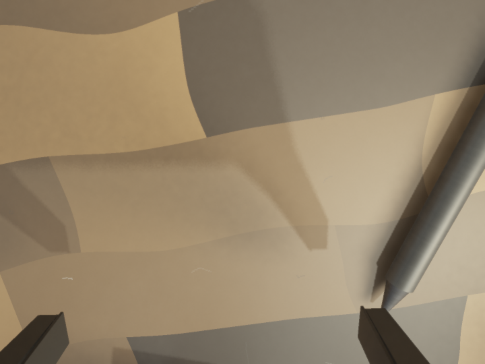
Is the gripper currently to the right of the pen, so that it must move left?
no
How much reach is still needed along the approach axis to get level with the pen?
2.0 cm
